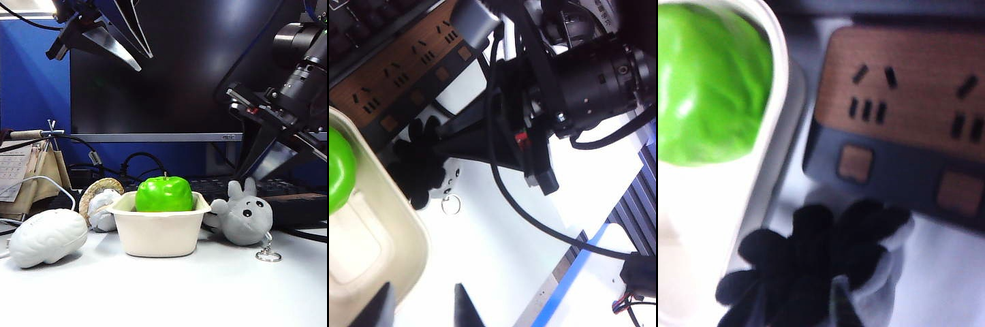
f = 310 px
### Distance from the jaw tips to the octopus @ (x=421, y=170) along the approach axis?
About 190 millimetres

### For this frame, decide whether the end effector is aligned with the octopus @ (x=421, y=170) to within 30 millimetres. (Y/N)
N

